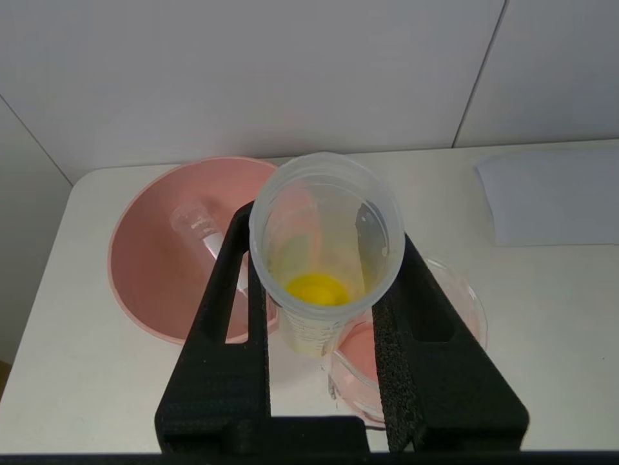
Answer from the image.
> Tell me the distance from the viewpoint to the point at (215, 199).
346 mm
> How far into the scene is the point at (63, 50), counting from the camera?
302 mm
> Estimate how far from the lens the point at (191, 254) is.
344 mm
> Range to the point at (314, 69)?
338 mm
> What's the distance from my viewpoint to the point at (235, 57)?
323 mm
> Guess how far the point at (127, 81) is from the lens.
331 mm
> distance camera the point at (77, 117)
356 mm
